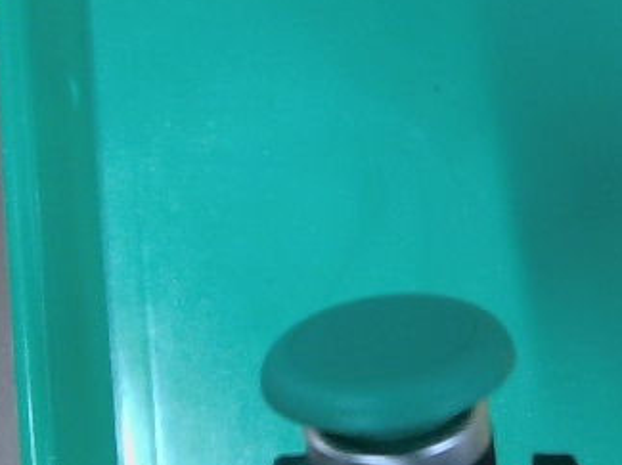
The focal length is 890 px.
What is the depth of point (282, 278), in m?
0.28
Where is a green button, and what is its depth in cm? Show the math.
Location: (385, 368)
Edges: (263, 367), (510, 367)
Size in the image = 510 - 263 = 247 px
Physical size ~ 3.8 cm
Depth = focal length * physical size / size in the image = 890 * 3.8 / 247 = 13.7 cm
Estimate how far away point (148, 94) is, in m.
0.29
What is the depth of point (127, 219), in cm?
28.8
